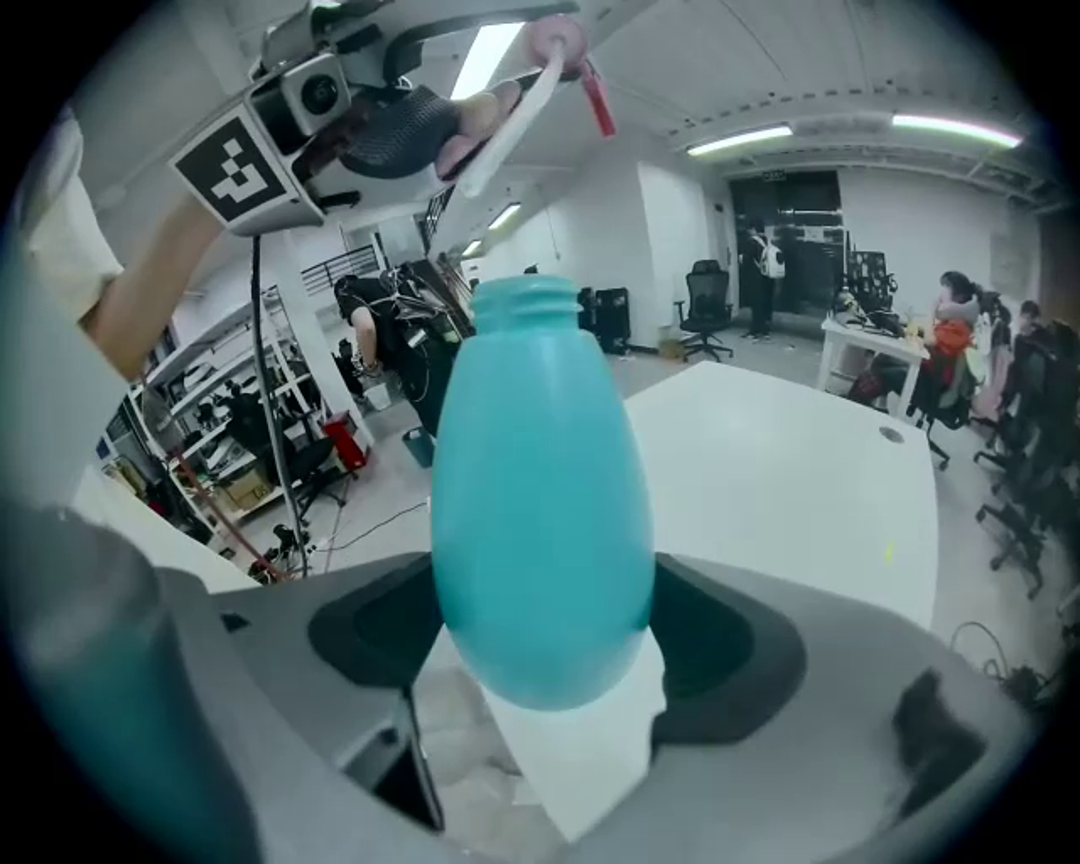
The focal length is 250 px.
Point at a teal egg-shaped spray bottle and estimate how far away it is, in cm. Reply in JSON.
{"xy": [542, 523], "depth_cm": 5.8}
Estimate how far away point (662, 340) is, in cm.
317.0
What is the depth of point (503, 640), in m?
0.062
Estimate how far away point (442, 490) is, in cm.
6.6
